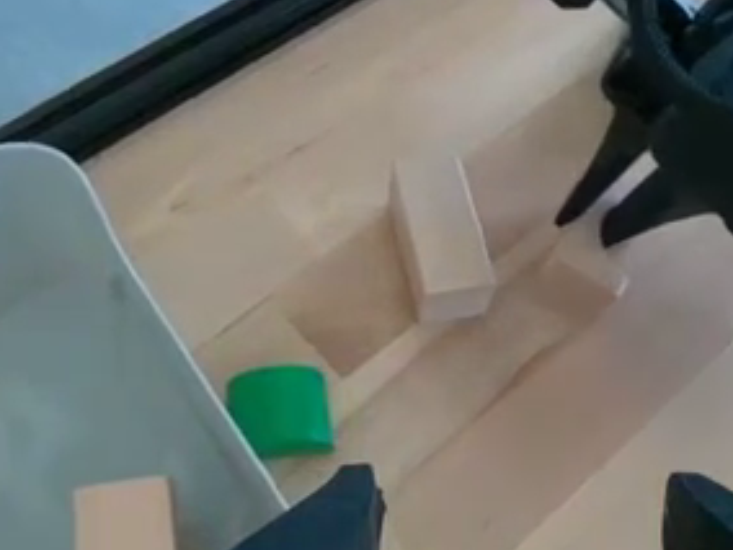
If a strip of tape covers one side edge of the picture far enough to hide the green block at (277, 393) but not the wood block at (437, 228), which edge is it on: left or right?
Left.
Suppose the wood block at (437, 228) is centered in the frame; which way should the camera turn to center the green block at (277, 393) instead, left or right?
Left.
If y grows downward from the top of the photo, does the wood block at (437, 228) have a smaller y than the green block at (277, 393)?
Yes.
